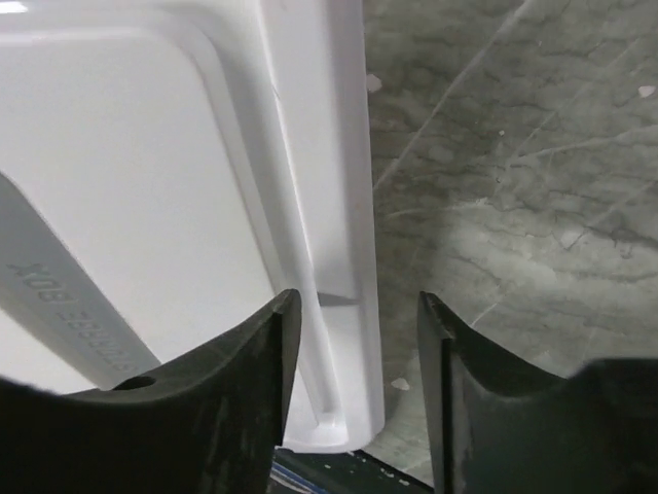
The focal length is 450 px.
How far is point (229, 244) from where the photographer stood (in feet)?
0.57

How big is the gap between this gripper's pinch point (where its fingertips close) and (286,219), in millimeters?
39

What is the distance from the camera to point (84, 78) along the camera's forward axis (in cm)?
13.6

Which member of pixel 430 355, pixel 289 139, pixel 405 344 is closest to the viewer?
pixel 430 355

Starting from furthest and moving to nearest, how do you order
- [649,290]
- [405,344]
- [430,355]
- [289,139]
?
[405,344] → [649,290] → [289,139] → [430,355]

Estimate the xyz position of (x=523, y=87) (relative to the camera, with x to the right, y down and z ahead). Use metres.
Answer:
(0.070, -0.057, 0.152)

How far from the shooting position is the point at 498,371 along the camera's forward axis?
0.08 metres

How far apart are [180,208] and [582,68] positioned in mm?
148

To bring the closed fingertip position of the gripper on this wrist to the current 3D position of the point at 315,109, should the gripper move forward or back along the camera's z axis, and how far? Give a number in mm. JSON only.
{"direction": "back", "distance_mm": 22}

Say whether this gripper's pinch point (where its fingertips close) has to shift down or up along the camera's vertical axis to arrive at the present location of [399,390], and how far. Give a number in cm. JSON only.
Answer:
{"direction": "down", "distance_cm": 6.3}

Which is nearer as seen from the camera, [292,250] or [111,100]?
[111,100]

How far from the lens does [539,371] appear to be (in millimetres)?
80

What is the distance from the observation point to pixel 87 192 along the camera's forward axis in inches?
6.57

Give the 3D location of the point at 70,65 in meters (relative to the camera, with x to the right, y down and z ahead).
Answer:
(-0.072, -0.051, 0.133)

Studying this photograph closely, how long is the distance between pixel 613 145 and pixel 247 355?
14.0 cm

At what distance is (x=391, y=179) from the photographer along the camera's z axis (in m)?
0.19

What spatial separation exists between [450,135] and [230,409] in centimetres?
13.5

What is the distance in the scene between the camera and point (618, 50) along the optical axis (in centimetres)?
13.3

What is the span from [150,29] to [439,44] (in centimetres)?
9.6

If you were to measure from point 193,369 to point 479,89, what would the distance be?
0.14 meters

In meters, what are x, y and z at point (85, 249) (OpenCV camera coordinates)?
(-0.094, 0.001, 0.184)

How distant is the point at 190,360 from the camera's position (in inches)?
3.62

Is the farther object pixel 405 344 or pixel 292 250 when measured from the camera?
pixel 405 344

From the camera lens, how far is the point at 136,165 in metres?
0.16

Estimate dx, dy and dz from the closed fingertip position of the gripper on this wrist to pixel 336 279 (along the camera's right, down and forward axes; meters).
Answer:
(-0.007, -0.006, 0.014)

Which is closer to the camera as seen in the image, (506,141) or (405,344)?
(506,141)

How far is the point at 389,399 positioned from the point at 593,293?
0.13 m
